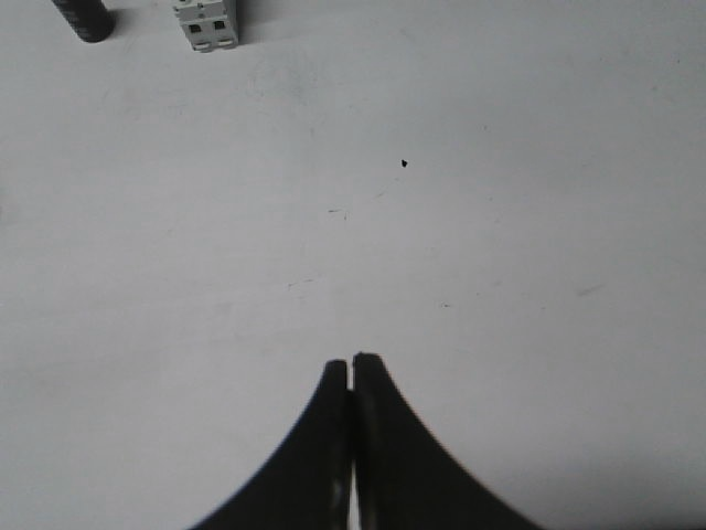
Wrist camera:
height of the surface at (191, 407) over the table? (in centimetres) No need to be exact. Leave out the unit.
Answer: 0
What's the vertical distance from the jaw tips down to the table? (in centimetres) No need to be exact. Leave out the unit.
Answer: 20
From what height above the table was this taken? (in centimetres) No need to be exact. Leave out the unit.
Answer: 32
